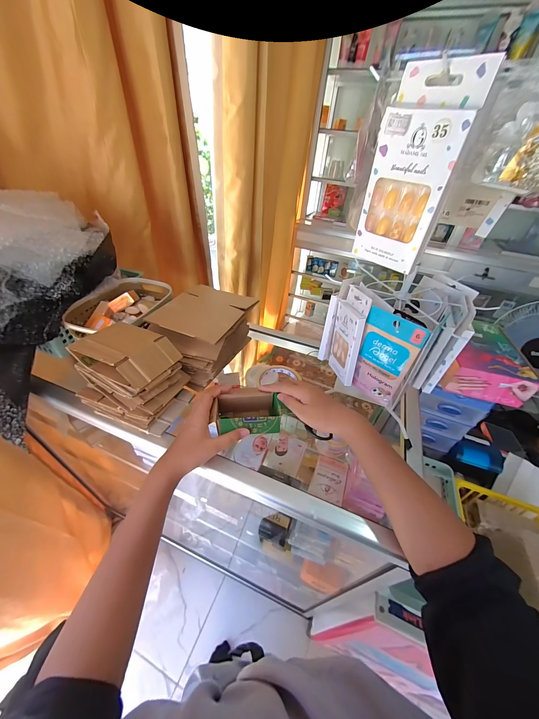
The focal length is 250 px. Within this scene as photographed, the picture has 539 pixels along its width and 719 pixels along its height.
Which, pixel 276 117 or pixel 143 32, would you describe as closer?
pixel 143 32

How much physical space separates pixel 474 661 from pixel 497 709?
0.027 m

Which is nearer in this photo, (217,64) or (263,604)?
(217,64)

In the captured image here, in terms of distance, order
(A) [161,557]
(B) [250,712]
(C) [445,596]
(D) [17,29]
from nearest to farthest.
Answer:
1. (B) [250,712]
2. (C) [445,596]
3. (D) [17,29]
4. (A) [161,557]

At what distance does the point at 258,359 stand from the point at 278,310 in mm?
453

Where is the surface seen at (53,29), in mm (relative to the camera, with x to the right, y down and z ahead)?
(-392, -600, 461)

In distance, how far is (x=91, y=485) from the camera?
1001mm

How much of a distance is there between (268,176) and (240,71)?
397 mm

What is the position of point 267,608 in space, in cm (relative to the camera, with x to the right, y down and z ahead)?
(-0.9, 100.7, 102.4)

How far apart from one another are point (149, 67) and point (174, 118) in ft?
0.290

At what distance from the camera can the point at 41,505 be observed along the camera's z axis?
2.539 ft

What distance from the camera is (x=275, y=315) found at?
183.8 centimetres

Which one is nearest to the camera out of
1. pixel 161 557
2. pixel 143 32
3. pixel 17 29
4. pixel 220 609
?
pixel 17 29

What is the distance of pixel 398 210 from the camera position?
239 millimetres

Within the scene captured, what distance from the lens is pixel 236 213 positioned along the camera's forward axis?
1058 millimetres

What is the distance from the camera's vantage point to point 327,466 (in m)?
0.593

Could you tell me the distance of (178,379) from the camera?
45.5cm

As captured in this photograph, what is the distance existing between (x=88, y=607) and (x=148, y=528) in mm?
82

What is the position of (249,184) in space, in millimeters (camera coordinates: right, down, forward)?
(-80, -695, 1008)

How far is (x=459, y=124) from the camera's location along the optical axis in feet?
0.595

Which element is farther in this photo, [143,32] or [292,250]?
[292,250]

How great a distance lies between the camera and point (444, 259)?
143.3cm

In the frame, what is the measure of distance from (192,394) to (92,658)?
1.072 feet
